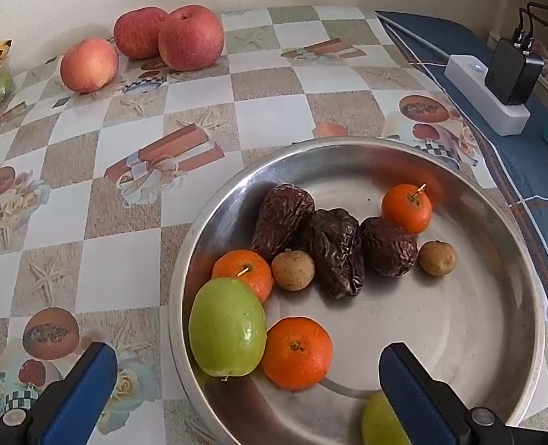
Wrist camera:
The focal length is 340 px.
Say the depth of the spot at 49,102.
34.5 centimetres
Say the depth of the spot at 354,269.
19.4 centimetres
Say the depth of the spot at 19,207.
25.2 centimetres
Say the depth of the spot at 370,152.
23.6 centimetres
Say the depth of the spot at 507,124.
28.5 centimetres
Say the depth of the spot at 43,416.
5.8 centimetres
